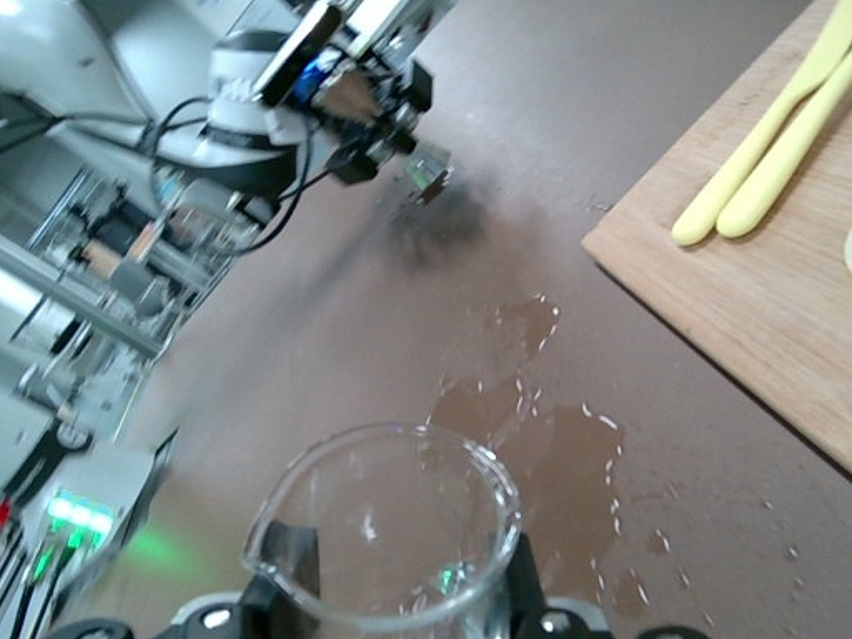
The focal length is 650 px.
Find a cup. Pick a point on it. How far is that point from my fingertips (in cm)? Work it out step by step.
Where the fingertips would meet: at (408, 566), depth ≈ 16.4 cm
Cup: at (410, 508), depth ≈ 16.2 cm
Ahead = object depth - fingertip depth = 16.2 - 16.4 = -0.2 cm
Right of the fingertips ≈ 0.1 cm
Down from the fingertips ≈ -1.5 cm
Total distance = sqrt(ahead^2 + right^2 + down^2) = sqrt((-0.2)^2 + 0.1^2 + (-1.5)^2) = 1.5 cm
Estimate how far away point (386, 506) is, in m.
0.160
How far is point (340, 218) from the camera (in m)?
0.962
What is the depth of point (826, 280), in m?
0.249
